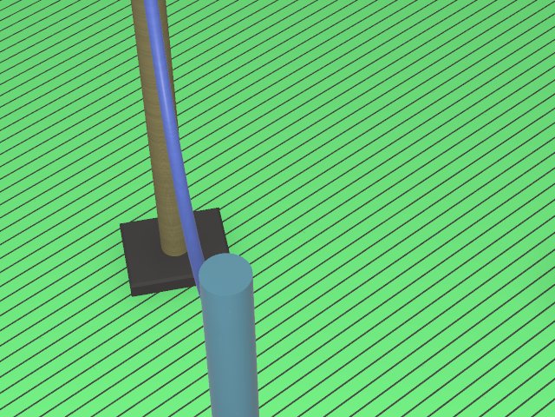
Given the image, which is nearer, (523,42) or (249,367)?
(249,367)

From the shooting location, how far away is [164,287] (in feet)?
3.44

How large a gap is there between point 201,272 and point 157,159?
14.62 inches

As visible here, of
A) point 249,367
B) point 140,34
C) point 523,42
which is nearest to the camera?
point 249,367

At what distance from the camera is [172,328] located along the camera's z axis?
103.2cm

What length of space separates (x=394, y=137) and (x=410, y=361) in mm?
223

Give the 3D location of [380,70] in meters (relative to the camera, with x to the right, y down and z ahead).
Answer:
(0.089, -0.119, 1.207)

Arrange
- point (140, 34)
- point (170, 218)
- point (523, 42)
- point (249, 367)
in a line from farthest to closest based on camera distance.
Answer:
point (523, 42)
point (170, 218)
point (140, 34)
point (249, 367)

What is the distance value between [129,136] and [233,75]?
4.39 inches

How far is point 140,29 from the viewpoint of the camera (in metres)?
0.89

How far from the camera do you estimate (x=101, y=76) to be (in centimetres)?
120.7

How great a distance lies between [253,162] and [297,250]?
99 mm

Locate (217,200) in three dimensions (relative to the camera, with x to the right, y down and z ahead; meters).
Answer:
(-0.048, -0.007, 1.113)

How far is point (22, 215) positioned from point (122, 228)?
8.9 centimetres

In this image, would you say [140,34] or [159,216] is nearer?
[140,34]

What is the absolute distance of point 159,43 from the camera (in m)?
0.86

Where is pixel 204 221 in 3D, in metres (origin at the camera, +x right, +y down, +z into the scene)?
(-0.057, 0.010, 1.079)

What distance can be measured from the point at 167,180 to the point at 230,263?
382 millimetres

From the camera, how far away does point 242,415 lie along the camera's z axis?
26.77 inches

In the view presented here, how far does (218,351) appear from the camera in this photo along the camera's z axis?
2.098 ft

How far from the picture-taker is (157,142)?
96.3 cm

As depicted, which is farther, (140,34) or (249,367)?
(140,34)

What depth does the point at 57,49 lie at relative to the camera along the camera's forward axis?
4.035ft
